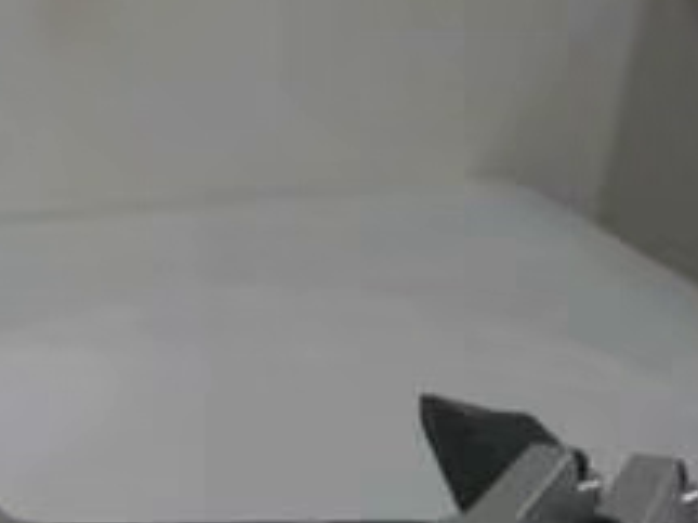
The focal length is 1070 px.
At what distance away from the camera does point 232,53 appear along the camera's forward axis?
67.5 centimetres

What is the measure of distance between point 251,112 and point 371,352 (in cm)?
27.6

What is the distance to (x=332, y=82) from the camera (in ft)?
2.321

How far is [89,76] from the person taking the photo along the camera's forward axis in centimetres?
64.7

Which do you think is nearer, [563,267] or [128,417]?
[128,417]

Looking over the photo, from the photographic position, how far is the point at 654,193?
0.827 m

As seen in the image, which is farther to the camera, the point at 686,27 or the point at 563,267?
the point at 686,27

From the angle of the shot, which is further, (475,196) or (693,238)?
(693,238)

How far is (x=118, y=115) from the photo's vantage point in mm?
662

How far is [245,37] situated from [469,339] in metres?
0.299

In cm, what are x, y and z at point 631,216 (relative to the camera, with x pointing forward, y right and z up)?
(82.8, 20.1, 3.5)

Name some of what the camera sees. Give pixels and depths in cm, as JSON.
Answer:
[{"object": "flat white plate", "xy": [316, 358], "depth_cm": 46.0}]

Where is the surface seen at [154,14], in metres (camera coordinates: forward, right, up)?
(0.649, -0.122, 0.154)

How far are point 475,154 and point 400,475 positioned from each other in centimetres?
39.8

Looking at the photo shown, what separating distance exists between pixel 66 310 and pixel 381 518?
224 millimetres

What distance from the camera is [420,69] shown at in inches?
28.63

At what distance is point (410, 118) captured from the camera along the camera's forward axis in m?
0.736

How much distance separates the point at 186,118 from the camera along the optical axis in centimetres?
67.8
